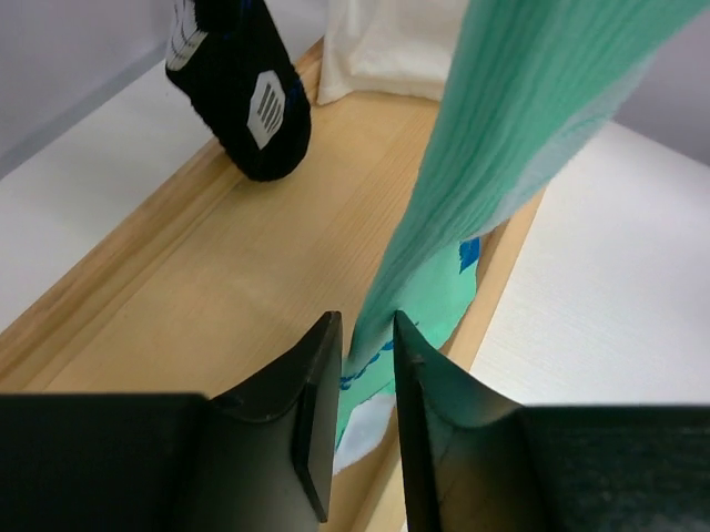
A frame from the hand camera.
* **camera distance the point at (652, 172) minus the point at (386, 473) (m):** 0.209
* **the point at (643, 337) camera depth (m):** 0.351
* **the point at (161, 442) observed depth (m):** 0.033
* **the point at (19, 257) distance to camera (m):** 0.306
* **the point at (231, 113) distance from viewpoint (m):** 0.264
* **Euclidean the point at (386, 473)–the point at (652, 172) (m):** 0.418
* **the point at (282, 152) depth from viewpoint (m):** 0.330
